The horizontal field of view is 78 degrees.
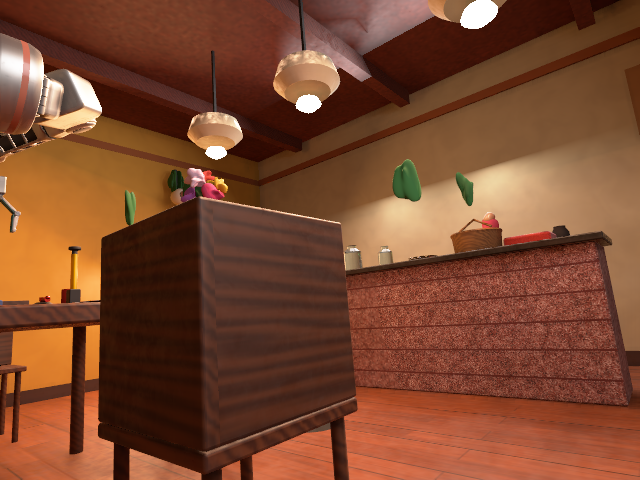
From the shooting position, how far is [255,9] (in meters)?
3.331

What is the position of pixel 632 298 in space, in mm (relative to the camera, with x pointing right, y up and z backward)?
(2811, -526, -3574)

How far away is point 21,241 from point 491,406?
4.757 m

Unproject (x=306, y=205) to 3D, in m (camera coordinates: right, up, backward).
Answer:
(-0.214, 0.546, -6.288)

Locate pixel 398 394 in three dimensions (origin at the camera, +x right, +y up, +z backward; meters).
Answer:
(0.621, -1.222, -3.144)

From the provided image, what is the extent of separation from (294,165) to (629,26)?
4.422 m

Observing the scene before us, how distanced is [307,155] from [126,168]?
2.638 metres

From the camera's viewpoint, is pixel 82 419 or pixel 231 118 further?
pixel 231 118

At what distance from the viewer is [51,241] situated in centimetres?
447.9

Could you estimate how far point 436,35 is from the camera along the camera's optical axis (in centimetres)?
411.3

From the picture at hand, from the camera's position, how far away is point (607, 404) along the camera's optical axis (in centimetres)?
239.9

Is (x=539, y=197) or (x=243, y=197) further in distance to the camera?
(x=243, y=197)

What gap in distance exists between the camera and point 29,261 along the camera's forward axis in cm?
429.0

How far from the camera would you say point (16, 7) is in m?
3.340

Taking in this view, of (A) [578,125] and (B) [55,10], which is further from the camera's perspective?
(A) [578,125]

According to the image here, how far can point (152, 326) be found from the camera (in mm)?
801

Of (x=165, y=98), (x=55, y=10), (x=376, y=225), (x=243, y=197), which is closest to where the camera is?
(x=55, y=10)

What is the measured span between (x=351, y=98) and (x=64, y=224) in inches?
150.38

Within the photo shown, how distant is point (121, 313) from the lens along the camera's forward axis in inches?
35.29

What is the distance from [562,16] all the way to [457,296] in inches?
123.82

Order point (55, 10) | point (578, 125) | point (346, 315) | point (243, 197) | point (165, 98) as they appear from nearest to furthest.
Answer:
1. point (346, 315)
2. point (55, 10)
3. point (578, 125)
4. point (165, 98)
5. point (243, 197)

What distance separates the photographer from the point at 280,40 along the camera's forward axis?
400.1cm

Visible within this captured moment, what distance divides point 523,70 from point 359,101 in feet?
6.407
